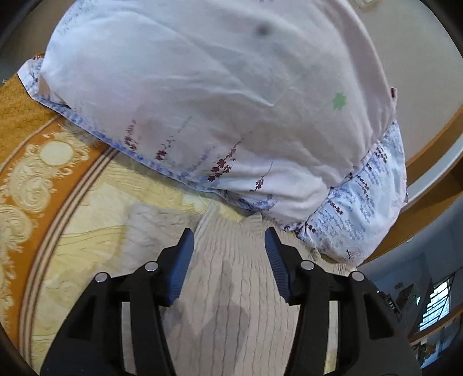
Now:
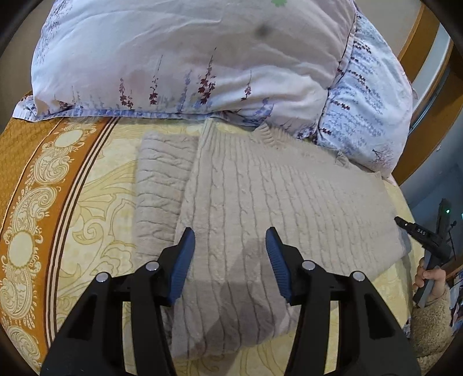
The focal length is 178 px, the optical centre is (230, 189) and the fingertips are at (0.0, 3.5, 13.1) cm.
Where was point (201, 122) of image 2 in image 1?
[199, 194]
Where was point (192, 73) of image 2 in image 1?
[213, 149]
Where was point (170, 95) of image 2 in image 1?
[180, 161]
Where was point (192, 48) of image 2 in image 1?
[226, 123]
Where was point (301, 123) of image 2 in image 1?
[292, 220]
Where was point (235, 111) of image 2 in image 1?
[237, 193]
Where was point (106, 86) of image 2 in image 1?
[114, 118]
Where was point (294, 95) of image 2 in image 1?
[300, 198]
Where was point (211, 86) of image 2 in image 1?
[226, 169]
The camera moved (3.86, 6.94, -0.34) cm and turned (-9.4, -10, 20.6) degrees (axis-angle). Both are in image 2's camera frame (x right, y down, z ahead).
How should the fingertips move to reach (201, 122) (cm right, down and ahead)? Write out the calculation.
Same point in image 1: (199, 194)
Lens distortion: too large to triangulate
Estimated depth ≈ 23.4 cm
Right of the camera ≈ -4.1 cm
Down from the camera ≈ -9.3 cm
Offset = (right, down, depth) − fingertips = (-4.1, -9.3, 23.4) − (0.0, 3.5, 13.1) = (-4.1, -12.8, 10.3) cm
Between the fingers? no
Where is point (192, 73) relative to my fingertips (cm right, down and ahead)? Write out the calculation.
Same point in image 1: (213, 149)
Lens distortion: too large to triangulate
Estimated depth ≈ 16.9 cm
Right of the camera ≈ -4.4 cm
Down from the camera ≈ -13.3 cm
Offset = (right, down, depth) − fingertips = (-4.4, -13.3, 16.9) − (0.0, 3.5, 13.1) = (-4.4, -16.8, 3.8) cm
Between the fingers? no
